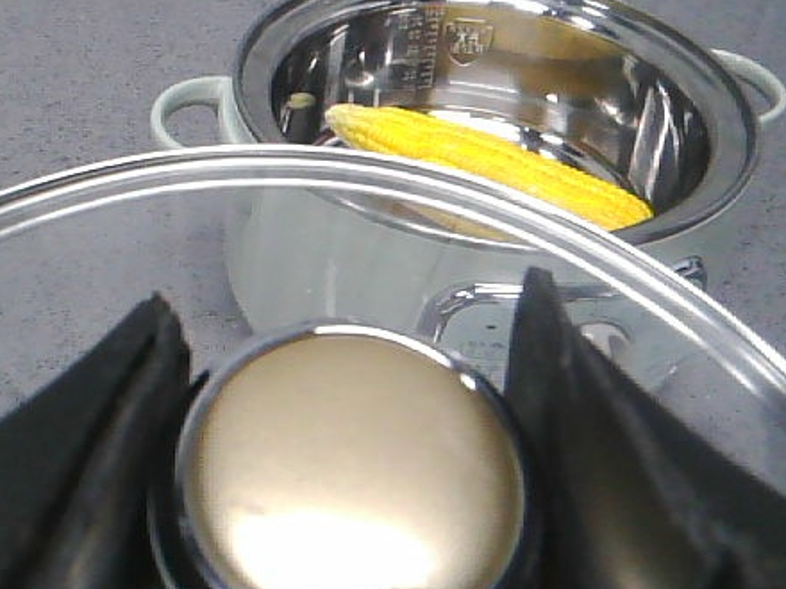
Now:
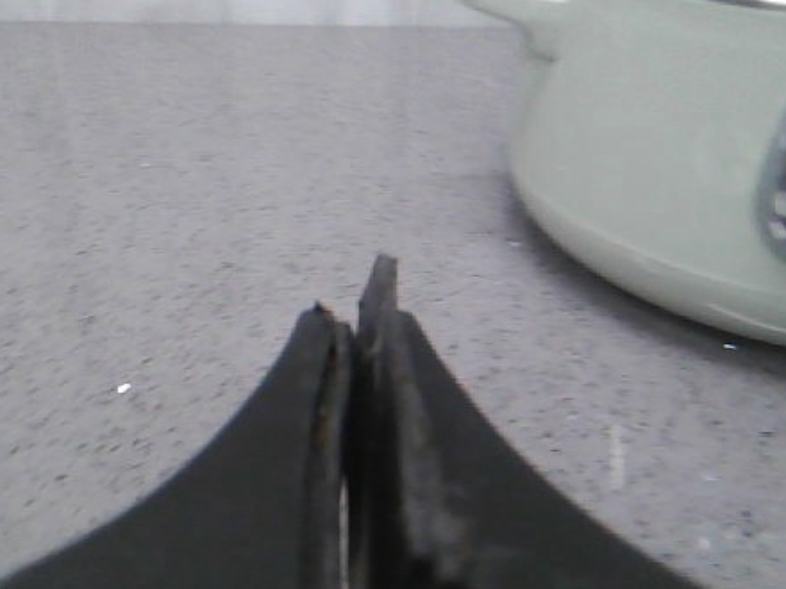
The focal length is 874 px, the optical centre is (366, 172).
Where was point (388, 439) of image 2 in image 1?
on the gripper
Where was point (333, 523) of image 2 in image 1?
on the gripper
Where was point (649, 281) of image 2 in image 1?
hidden
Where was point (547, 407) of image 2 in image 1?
hidden
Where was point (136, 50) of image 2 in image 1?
out of view
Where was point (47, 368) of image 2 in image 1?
out of view
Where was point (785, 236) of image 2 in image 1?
hidden
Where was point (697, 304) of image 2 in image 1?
hidden
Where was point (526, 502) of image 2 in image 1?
on the gripper
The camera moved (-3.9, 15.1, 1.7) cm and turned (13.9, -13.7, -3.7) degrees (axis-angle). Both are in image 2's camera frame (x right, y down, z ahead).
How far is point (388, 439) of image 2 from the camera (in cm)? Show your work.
Match in image 1: it moves with the camera, so can't triangulate
Depth ≈ 9.4 cm
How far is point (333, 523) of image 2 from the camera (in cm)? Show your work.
Match in image 1: it moves with the camera, so can't triangulate
Depth ≈ 8.2 cm
